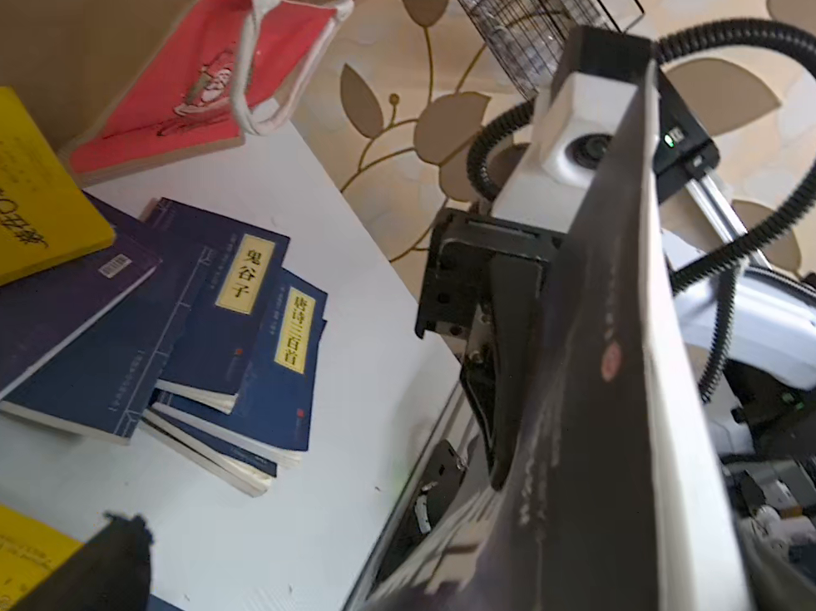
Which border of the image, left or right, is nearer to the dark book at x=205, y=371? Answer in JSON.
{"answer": "left"}
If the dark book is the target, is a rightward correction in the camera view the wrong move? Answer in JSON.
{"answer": "yes"}
